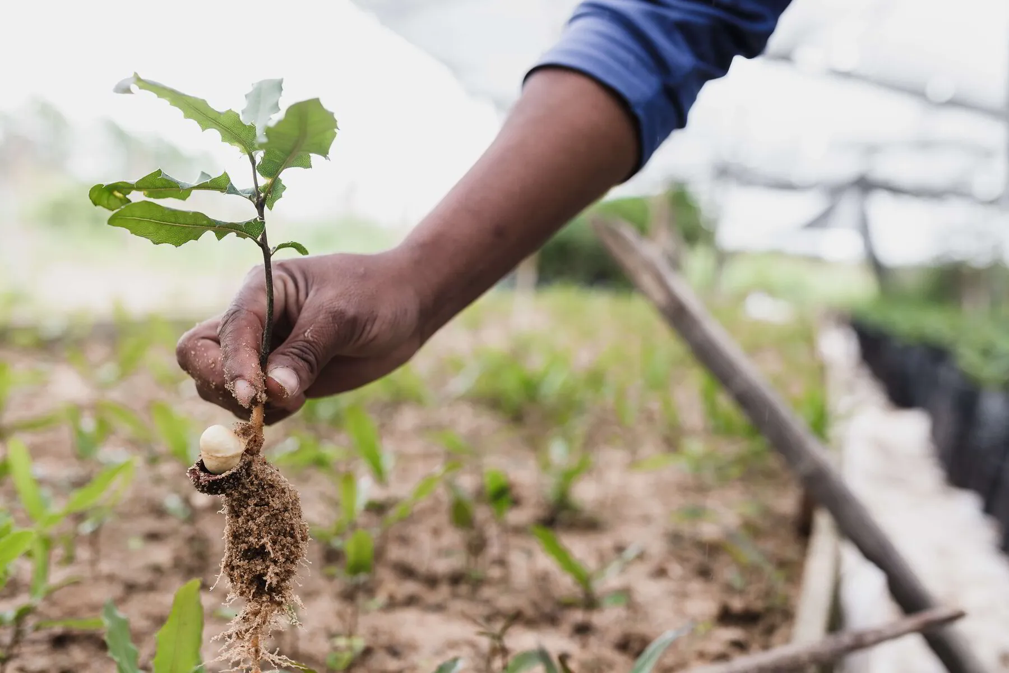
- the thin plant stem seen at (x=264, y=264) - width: 0.4 centimetres
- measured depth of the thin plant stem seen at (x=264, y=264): 42.6 centimetres
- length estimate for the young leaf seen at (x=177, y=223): 6.4 centimetres
